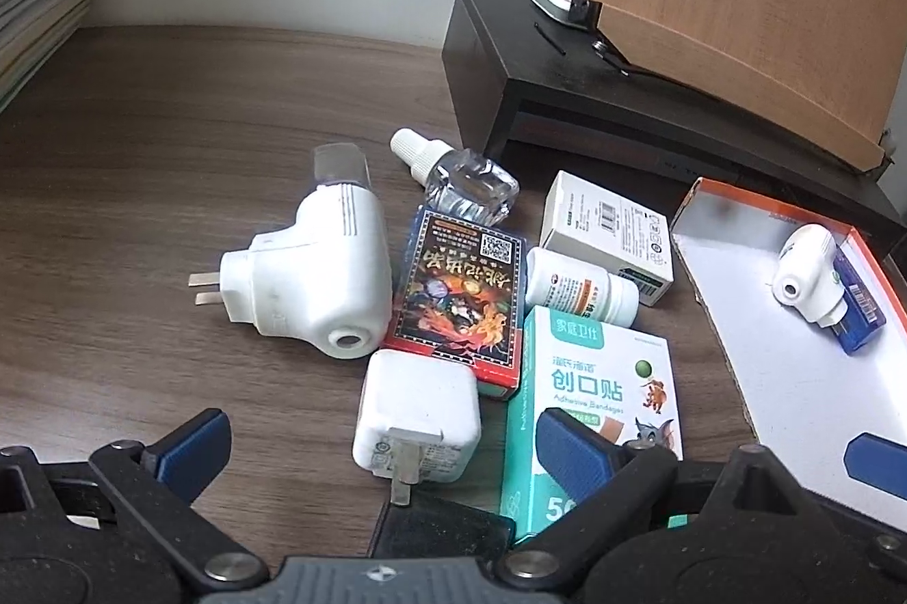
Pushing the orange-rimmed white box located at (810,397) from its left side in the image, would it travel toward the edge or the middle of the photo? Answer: the edge
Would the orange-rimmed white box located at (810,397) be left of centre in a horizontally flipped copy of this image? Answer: yes
